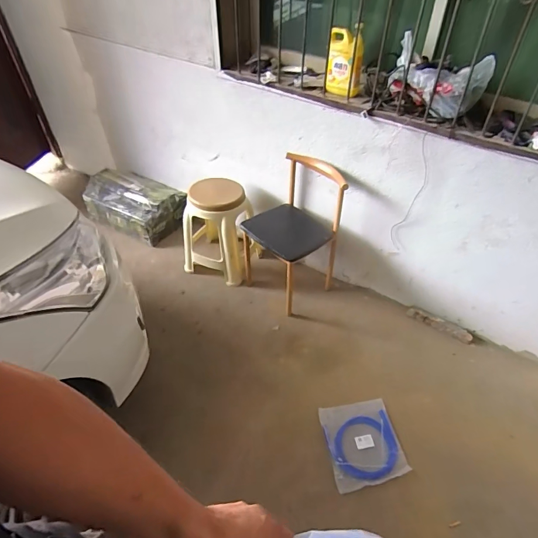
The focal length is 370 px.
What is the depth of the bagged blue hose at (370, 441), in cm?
147.4
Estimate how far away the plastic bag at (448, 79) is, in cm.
135.2
